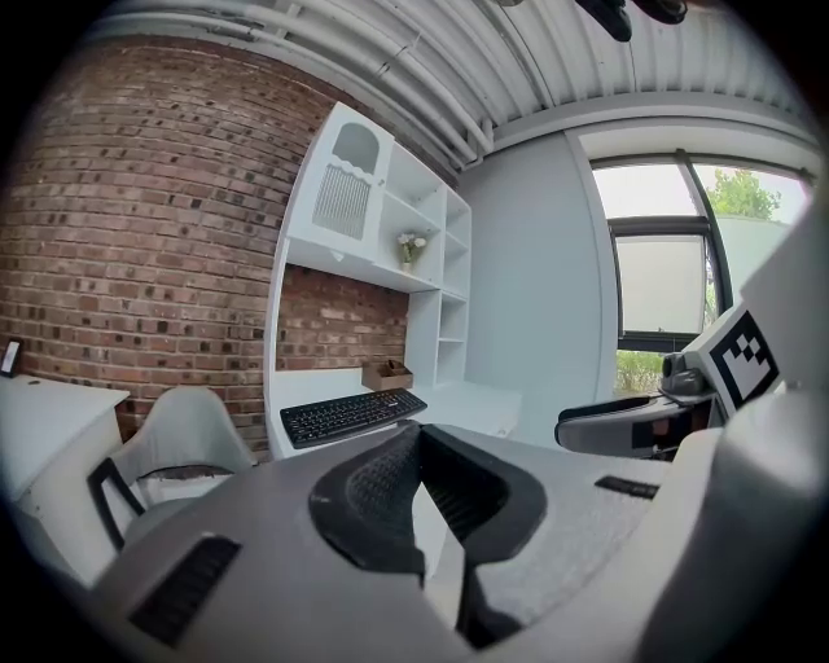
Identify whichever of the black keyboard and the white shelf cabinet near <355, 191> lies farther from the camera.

The white shelf cabinet is further away.

